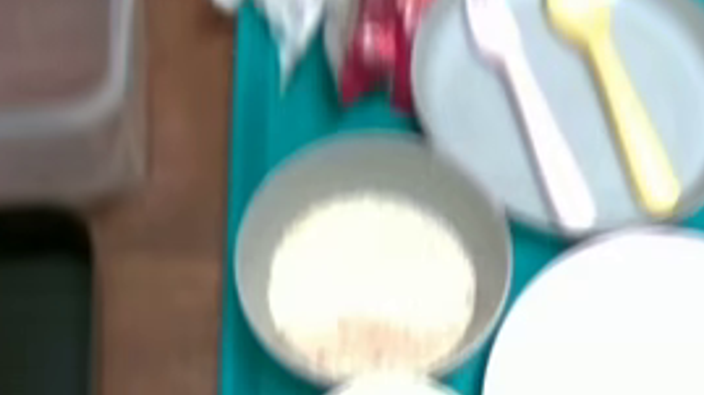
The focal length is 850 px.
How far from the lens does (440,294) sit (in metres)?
0.40

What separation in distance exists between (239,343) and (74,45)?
0.628 feet

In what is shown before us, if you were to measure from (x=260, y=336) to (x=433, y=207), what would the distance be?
0.11 m

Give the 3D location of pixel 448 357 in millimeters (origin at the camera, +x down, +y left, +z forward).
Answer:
(72, -45, 383)

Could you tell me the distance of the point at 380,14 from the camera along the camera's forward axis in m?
0.44

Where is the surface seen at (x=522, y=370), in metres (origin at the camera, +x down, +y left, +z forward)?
(0.081, -0.080, 0.390)

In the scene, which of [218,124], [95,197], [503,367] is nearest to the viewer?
[503,367]

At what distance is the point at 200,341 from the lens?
414 mm

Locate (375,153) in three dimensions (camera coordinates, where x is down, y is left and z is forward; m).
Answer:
(-0.021, -0.013, 0.410)

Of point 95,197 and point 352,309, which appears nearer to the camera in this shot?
point 352,309

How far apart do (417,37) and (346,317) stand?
0.16m

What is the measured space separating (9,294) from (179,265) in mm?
75

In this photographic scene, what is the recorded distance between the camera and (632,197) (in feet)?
1.43

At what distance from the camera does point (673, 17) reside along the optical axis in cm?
48.4

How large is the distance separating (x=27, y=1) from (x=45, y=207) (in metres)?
0.13

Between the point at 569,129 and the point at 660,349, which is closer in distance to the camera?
the point at 660,349

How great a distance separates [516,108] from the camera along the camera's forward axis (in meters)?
0.46

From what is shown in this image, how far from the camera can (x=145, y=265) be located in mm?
431

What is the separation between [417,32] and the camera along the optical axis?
45.7 cm

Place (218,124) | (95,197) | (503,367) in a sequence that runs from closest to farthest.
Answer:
1. (503,367)
2. (95,197)
3. (218,124)

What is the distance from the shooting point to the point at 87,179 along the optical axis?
1.352 ft

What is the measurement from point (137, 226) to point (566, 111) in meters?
0.23

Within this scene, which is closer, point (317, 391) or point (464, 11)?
point (317, 391)
